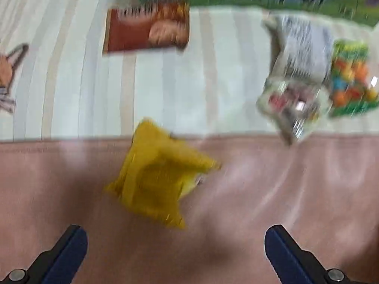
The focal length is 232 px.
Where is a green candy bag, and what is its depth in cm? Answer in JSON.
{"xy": [351, 78], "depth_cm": 18.7}
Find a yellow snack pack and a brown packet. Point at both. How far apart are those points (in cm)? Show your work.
Yellow snack pack: at (159, 176), depth: about 19.2 cm
Brown packet: at (147, 26), depth: about 21.2 cm
Offset in the image plane: about 15.2 cm
Depth offset = 21.2 - 19.2 = 2.0 cm
Straight-line distance = sqrt(offset in the image plane^2 + depth offset^2) = sqrt(15.2^2 + 2.0^2) = 15.3 cm
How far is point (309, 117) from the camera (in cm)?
18.8
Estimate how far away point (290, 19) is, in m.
0.206
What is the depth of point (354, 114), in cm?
18.6
